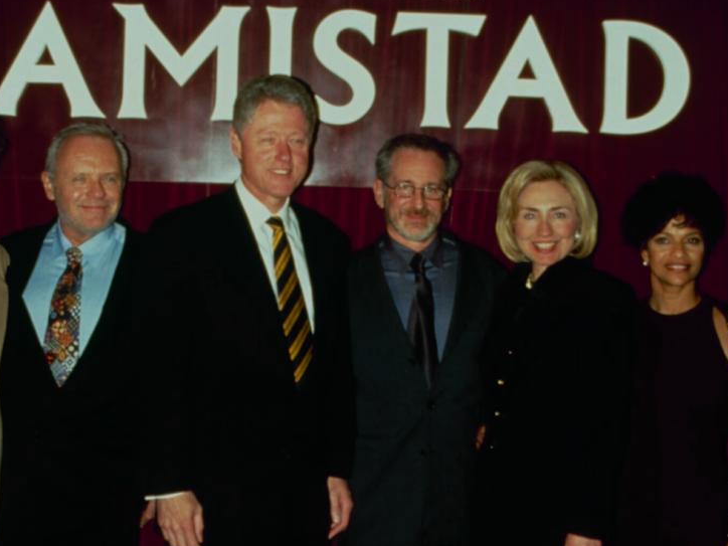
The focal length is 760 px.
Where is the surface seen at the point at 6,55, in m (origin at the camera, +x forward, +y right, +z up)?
(3.04, -1.48, 0.90)

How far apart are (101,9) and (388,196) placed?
1578 millimetres

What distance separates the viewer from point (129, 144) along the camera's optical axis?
3108mm

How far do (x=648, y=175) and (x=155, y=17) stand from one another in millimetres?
2182

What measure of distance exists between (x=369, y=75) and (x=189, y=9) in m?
0.80

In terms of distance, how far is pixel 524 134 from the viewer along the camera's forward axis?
3.29 meters

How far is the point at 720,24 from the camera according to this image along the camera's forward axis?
3.38 metres

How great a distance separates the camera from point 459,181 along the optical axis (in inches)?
128

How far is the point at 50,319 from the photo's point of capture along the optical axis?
220 cm

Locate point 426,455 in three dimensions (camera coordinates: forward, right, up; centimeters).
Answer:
(227, 18, -54)

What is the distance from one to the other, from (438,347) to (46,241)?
128 cm

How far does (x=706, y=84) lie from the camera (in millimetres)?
3370

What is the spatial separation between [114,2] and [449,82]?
4.74ft

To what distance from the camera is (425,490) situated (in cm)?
227

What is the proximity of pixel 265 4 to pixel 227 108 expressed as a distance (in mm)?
459

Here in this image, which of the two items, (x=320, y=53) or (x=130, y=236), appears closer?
(x=130, y=236)

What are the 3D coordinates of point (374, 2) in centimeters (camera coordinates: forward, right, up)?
(320, 4, 113)

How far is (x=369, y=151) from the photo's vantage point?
10.6ft

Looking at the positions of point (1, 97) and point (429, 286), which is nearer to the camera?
point (429, 286)

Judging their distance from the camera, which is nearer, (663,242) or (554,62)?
(663,242)

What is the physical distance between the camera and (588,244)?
2.38 meters
